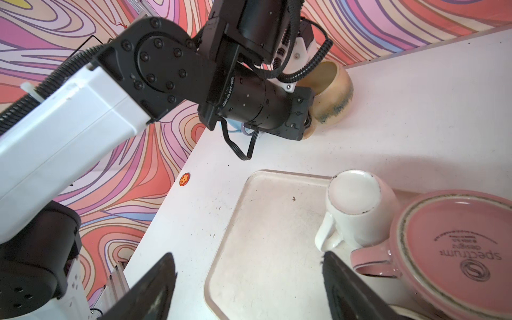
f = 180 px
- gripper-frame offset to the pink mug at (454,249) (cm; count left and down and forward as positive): -14.9, 2.2, 2.3
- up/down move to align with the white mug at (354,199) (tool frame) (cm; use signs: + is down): 3.4
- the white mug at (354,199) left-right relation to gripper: right
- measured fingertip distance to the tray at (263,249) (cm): 26.3
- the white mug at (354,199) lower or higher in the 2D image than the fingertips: higher
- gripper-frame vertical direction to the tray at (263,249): down
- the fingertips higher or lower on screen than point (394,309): higher
